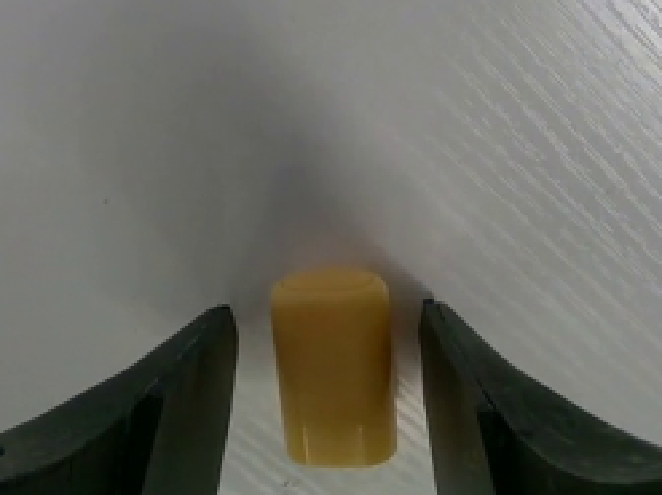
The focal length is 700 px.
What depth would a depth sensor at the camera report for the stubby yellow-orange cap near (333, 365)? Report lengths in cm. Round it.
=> 13
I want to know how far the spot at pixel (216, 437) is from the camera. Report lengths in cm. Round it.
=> 13
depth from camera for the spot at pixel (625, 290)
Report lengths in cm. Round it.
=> 14
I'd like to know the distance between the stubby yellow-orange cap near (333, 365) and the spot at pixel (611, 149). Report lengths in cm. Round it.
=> 7
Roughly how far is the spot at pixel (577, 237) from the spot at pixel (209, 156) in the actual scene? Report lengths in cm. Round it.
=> 8
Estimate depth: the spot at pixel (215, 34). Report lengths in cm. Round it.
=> 13
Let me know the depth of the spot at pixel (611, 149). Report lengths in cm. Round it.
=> 13
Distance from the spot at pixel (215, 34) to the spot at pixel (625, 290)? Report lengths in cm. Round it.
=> 10
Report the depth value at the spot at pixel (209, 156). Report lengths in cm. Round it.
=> 14
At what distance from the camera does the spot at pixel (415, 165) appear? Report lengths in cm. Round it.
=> 14
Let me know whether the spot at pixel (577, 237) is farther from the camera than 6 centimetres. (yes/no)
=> Yes.
